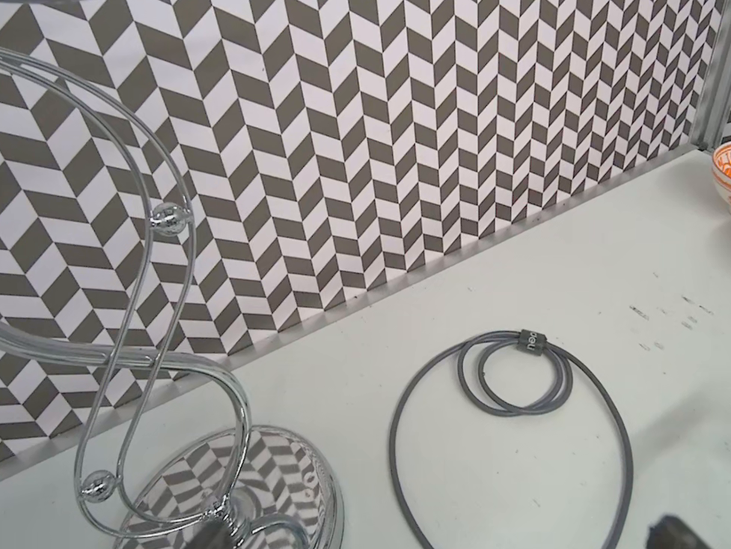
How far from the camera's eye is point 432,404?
41.7cm

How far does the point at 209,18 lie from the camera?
0.340m

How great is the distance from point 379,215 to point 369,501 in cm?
23.8

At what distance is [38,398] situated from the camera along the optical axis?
427 mm

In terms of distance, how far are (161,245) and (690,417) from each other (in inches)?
16.92

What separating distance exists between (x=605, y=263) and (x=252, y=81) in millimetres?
383

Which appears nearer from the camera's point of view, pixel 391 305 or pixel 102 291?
pixel 102 291

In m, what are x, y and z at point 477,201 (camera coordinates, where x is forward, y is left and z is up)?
(0.541, -0.128, 0.075)

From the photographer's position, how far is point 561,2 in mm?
457

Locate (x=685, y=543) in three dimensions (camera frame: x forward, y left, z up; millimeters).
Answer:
(77, -51, -40)

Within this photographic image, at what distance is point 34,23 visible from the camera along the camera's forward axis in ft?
1.003

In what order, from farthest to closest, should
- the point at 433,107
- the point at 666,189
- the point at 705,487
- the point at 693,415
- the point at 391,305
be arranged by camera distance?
the point at 666,189
the point at 391,305
the point at 433,107
the point at 693,415
the point at 705,487

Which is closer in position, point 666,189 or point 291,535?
point 291,535

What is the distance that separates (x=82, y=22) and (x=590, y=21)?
44.8 centimetres

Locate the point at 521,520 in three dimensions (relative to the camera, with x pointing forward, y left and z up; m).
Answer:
(0.342, -0.108, -0.157)

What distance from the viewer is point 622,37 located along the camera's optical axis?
0.514 metres

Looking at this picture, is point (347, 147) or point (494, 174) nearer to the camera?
point (347, 147)

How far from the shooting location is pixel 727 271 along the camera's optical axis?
0.479 m

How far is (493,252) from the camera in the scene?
544 millimetres

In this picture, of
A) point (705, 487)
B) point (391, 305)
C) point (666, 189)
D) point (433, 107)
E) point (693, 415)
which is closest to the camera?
point (705, 487)

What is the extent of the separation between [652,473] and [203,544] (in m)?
0.364

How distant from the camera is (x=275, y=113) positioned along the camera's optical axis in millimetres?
394

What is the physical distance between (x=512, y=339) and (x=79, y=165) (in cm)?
35.7
